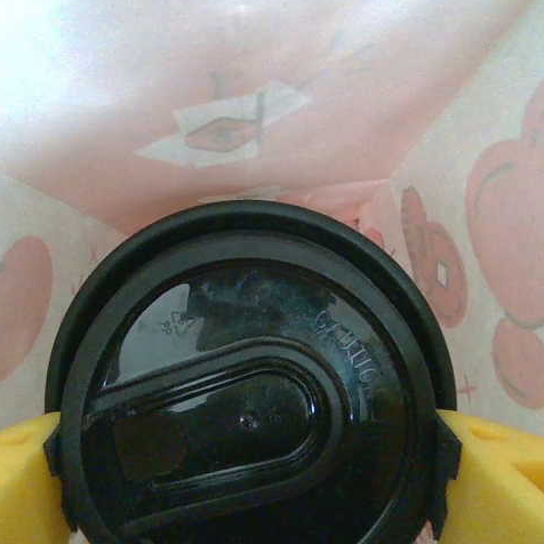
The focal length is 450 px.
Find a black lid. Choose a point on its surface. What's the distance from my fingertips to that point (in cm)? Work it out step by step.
Where the fingertips would meet: pixel (251, 436), depth ≈ 9.4 cm
Black lid: pixel (249, 372), depth ≈ 8.6 cm
Ahead = object depth − fingertip depth = 8.6 − 9.4 = -0.8 cm
Right of the fingertips ≈ 0.0 cm
Down from the fingertips ≈ -1.5 cm
Distance = √(ahead² + right² + down²) = √((-0.8)² + 0.0² + (-1.5)²) = 1.7 cm
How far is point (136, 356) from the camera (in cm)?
8.8
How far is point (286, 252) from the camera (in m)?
0.087
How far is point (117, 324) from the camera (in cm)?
8.6
